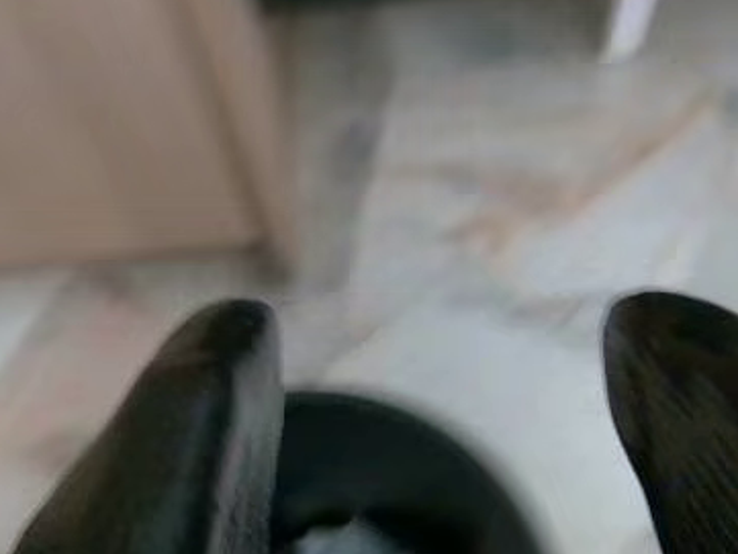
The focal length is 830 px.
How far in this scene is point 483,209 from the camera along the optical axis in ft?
2.90

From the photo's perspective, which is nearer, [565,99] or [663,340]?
[663,340]

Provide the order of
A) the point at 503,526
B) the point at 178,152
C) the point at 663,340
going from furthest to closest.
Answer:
the point at 178,152 → the point at 503,526 → the point at 663,340

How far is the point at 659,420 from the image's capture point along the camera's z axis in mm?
87

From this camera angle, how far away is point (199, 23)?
522mm

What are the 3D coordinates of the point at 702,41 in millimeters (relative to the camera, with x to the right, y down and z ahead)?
(370, -262, 937)

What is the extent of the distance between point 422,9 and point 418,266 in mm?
328

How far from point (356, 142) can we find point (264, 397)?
2.808ft

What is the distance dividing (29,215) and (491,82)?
0.51 meters

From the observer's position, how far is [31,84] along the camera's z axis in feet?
1.85

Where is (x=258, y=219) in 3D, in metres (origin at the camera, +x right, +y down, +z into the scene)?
(-0.103, -0.053, 0.768)

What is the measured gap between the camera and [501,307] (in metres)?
0.84

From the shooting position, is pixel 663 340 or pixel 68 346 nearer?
pixel 663 340

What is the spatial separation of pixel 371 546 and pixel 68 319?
15.66 inches

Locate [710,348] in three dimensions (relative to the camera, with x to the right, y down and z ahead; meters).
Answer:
(0.031, 0.007, 0.078)

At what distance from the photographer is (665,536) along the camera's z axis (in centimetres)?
8.9

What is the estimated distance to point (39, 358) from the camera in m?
0.86

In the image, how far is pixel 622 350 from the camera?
95 mm

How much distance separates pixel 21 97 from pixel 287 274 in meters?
0.35

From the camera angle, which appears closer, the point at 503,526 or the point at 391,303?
the point at 503,526

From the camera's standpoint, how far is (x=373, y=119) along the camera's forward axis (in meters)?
0.94

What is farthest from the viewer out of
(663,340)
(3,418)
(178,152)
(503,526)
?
(3,418)

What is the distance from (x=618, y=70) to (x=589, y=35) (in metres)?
0.06
